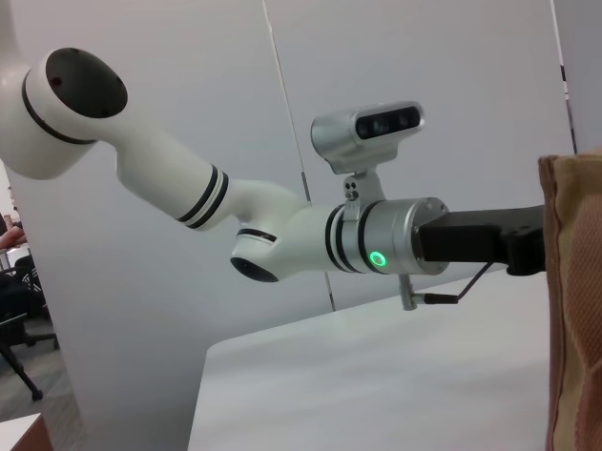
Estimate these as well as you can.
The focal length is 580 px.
How far off is point (x=574, y=127) from whoever took this picture? Round it.
around 88 cm
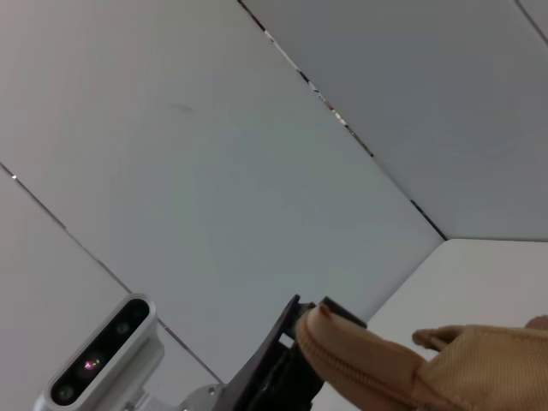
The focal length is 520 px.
How far off is point (x=448, y=217) from whoever took this picture? Round it.
around 80 cm
